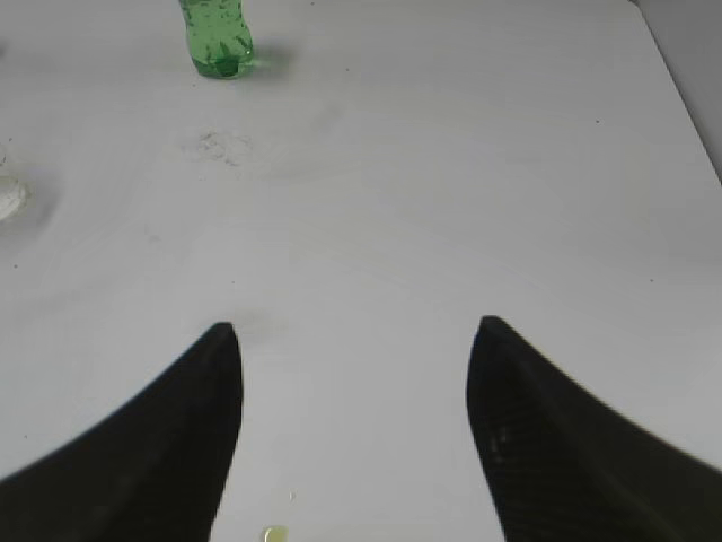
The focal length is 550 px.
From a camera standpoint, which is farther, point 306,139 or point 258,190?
point 306,139

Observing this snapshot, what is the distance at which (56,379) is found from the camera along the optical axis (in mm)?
349

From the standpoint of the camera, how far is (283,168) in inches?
18.23

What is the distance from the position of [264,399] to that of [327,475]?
0.199 feet

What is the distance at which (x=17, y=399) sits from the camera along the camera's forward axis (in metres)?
0.34

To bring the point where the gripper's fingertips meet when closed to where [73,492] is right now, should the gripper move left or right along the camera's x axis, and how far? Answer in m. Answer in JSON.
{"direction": "left", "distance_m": 0.031}

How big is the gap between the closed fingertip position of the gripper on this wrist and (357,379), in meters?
0.23

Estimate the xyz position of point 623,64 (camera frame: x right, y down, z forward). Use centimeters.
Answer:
(25.6, -18.3, 55.0)

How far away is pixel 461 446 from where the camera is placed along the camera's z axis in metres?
0.33

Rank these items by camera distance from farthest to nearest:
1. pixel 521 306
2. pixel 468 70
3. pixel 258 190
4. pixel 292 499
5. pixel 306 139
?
pixel 468 70 → pixel 306 139 → pixel 258 190 → pixel 521 306 → pixel 292 499

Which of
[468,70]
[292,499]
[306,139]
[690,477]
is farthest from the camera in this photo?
[468,70]

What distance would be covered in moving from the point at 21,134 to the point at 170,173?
0.480ft

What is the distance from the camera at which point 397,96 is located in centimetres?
52.2

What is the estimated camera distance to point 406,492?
1.017 feet

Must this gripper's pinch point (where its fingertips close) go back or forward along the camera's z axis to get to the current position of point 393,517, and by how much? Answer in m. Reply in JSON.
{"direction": "forward", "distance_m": 0.181}

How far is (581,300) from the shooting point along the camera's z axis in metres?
0.39

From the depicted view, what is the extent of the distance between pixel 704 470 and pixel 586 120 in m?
0.48

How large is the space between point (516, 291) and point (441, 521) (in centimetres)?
16.0

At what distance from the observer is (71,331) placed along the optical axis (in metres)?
0.37

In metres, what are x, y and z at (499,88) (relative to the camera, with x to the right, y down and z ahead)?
(0.129, -0.154, 0.529)

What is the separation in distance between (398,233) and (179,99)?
0.25 metres

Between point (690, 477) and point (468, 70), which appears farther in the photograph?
point (468, 70)

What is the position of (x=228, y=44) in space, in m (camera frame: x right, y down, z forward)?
(-0.125, -0.191, 0.517)

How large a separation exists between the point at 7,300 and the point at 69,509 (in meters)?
0.39

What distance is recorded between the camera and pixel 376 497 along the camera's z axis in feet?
1.01

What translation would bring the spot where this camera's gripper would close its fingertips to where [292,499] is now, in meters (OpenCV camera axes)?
(-0.038, 0.112, 0.186)

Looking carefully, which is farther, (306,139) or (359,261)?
(306,139)
